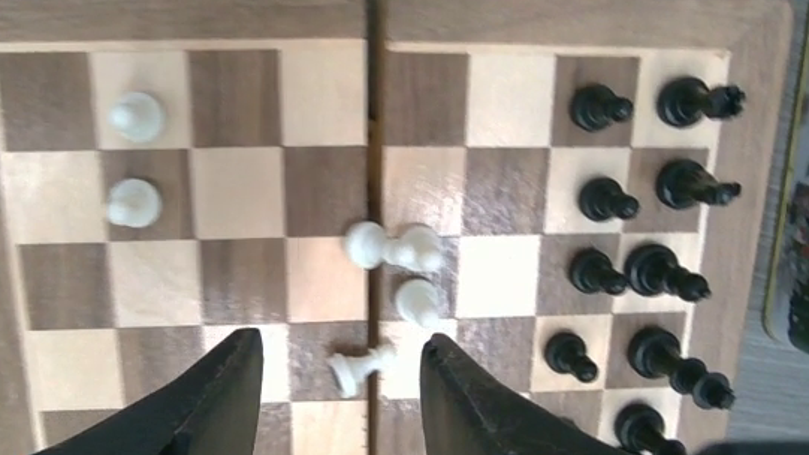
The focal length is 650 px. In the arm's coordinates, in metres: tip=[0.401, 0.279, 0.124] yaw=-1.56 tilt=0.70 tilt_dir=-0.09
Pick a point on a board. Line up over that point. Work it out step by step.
Board: pixel (491, 50)
Where the gripper would land: (321, 278)
Gap right in the image ~ 0.057 m
Gap up in the image ~ 0.076 m
Image right, in the arm's axes = (cos(yaw), sin(yaw)) = (cos(-1.56), sin(-1.56)) = (0.011, -1.000)
Image up, in the arm's axes = (-sin(yaw), cos(yaw)) = (1.000, 0.011)
Move = gap right * image right + gap up * image up = 0.057 * (0.011, -1.000) + 0.076 * (1.000, 0.011) = (0.077, -0.056) m
Goal = tip + move = (0.401, 0.279) + (0.077, -0.056) = (0.478, 0.223) m
Distance to move = sqrt(0.077**2 + (-0.056)**2) = 0.095 m
Lined up already (within 0.02 m)? 0.095 >= 0.02, so no
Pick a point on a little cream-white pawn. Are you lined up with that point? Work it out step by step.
Little cream-white pawn: pixel (350, 367)
Where the gripper would land: (321, 278)
Gap right in the image ~ 0.009 m
Gap up in the image ~ -0.029 m
Image right, in the arm's axes = (cos(yaw), sin(yaw)) = (cos(-1.56), sin(-1.56)) = (0.011, -1.000)
Image up, in the arm's axes = (-sin(yaw), cos(yaw)) = (1.000, 0.011)
Move = gap right * image right + gap up * image up = 0.009 * (0.011, -1.000) + (-0.029) * (1.000, 0.011) = (-0.029, -0.009) m
Goal = tip + move = (0.401, 0.279) + (-0.029, -0.009) = (0.372, 0.270) m
Distance to move = sqrt((-0.029)**2 + (-0.009)**2) = 0.030 m
Lined up (within 0.02 m)? 0.030 >= 0.02, so no
